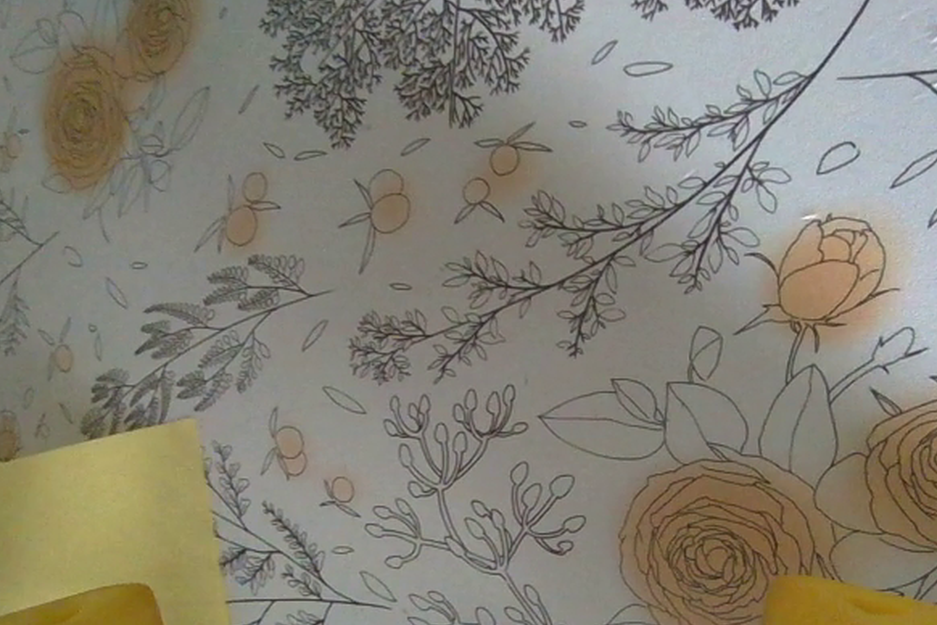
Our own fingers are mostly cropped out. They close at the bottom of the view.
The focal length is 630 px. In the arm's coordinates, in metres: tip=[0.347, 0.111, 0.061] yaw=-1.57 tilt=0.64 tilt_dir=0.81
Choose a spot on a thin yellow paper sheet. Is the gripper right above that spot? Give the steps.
Thin yellow paper sheet: pixel (34, 530)
Spot straight below the gripper: (565, 534)
Offset right in the image ≈ -0.193 m
Offset up in the image ≈ -0.020 m
Image right, in the arm's axes = (cos(yaw), sin(yaw)) = (cos(-1.57), sin(-1.57)) = (0.001, -1.000)
Image up, in the arm's axes = (-sin(yaw), cos(yaw)) = (1.000, 0.001)
Move = offset right × image right + offset up × image up = -0.193 × (0.001, -1.000) + (-0.020) × (1.000, 0.001) = (-0.020, 0.193) m
New position = tip + move = (0.347, 0.111) + (-0.020, 0.193) = (0.327, 0.304) m
Distance to move = √((-0.020)² + 0.193²) = 0.194 m
Lined up (within 0.02 m)? 0.194 ≥ 0.02, so no
